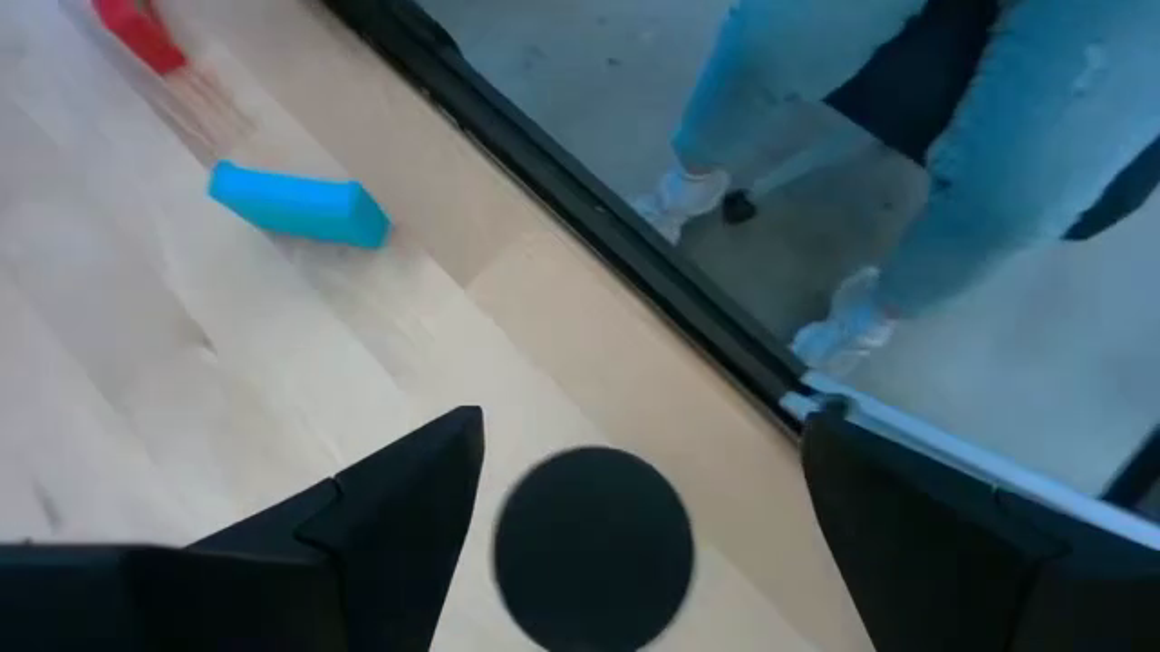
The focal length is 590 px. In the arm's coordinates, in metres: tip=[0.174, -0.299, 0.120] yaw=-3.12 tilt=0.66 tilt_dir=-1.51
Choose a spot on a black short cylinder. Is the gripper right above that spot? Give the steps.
Black short cylinder: at (593, 547)
Going straight down, the gripper lands at: (633, 450)
Gap right in the image ≈ -0.008 m
Gap up in the image ≈ -0.022 m
Image right, in the arm's axes = (cos(yaw), sin(yaw)) = (cos(-3.12), sin(-3.12)) = (-1.000, -0.022)
Image up, in the arm's axes = (-sin(yaw), cos(yaw)) = (0.022, -1.000)
Move = gap right × image right + gap up × image up = -0.008 × (-1.000, -0.022) + (-0.022) × (0.022, -1.000) = (0.008, 0.022) m
Target = tip + move = (0.174, -0.299) + (0.008, 0.022) = (0.182, -0.277) m
Distance to move = √(0.008² + 0.022²) = 0.023 m
Lined up (within 0.02 m)? 0.023 ≥ 0.02, so no
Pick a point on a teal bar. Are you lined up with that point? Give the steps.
Teal bar: at (298, 200)
Going straight down, the gripper lands at: (633, 450)
Gap right in the image ≈ -0.126 m
Gap up in the image ≈ 0.103 m
Image right, in the arm's axes = (cos(yaw), sin(yaw)) = (cos(-3.12), sin(-3.12)) = (-1.000, -0.022)
Image up, in the arm's axes = (-sin(yaw), cos(yaw)) = (0.022, -1.000)
Move = gap right × image right + gap up × image up = -0.126 × (-1.000, -0.022) + 0.103 × (0.022, -1.000) = (0.128, -0.100) m
Target = tip + move = (0.174, -0.299) + (0.128, -0.100) = (0.302, -0.399) m
Distance to move = √(0.128² + (-0.100)²) = 0.162 m
Lined up (within 0.02 m)? 0.162 ≥ 0.02, so no
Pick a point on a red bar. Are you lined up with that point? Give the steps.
Red bar: at (135, 33)
Going straight down, the gripper lands at: (633, 450)
Gap right in the image ≈ -0.222 m
Gap up in the image ≈ 0.198 m
Image right, in the arm's axes = (cos(yaw), sin(yaw)) = (cos(-3.12), sin(-3.12)) = (-1.000, -0.022)
Image up, in the arm's axes = (-sin(yaw), cos(yaw)) = (0.022, -1.000)
Move = gap right × image right + gap up × image up = -0.222 × (-1.000, -0.022) + 0.198 × (0.022, -1.000) = (0.226, -0.193) m
Target = tip + move = (0.174, -0.299) + (0.226, -0.193) = (0.400, -0.492) m
Distance to move = √(0.226² + (-0.193)²) = 0.297 m
Lined up (within 0.02 m)? 0.297 ≥ 0.02, so no
